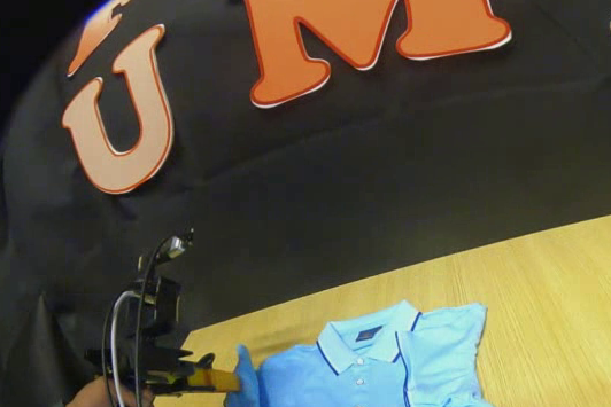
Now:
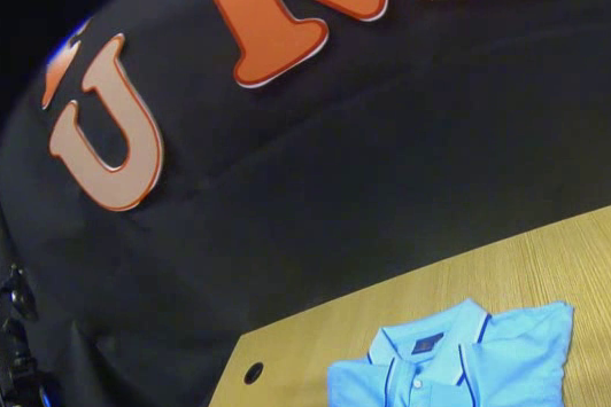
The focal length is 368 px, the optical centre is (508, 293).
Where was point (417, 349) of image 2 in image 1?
[360, 337]
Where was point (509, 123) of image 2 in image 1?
[450, 163]
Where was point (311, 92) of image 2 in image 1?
[306, 120]
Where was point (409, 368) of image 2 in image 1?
[353, 351]
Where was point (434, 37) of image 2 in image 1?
[407, 91]
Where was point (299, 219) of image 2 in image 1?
[270, 224]
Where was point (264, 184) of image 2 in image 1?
[249, 189]
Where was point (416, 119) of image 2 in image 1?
[381, 153]
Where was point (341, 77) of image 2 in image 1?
[332, 112]
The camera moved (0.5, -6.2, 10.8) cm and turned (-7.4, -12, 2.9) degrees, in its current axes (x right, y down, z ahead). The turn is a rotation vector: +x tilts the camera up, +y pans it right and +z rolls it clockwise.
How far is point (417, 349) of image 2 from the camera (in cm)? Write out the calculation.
In image 1: (360, 337)
Lens distortion: too large to triangulate
Estimated depth ≈ 42.8 cm
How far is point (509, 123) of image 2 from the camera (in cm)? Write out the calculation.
In image 1: (450, 163)
Lens distortion: too large to triangulate
Estimated depth ≈ 37.8 cm
